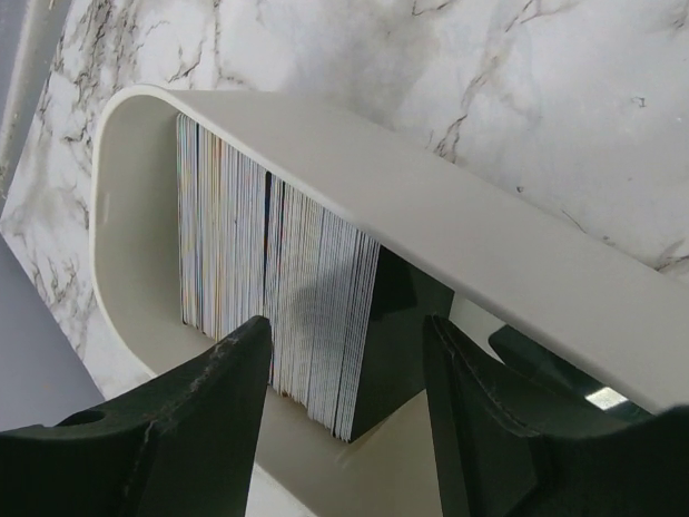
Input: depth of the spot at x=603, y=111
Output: Approx. 5.6 in.
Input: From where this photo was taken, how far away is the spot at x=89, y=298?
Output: Approx. 14.0 in.
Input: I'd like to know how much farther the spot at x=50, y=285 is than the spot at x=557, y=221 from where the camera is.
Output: Approx. 9.1 in.
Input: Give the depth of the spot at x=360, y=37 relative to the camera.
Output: Approx. 7.2 in.
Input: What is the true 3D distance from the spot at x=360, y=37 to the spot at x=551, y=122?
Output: Approx. 3.1 in.
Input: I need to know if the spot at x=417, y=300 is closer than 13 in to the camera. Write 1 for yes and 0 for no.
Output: 1
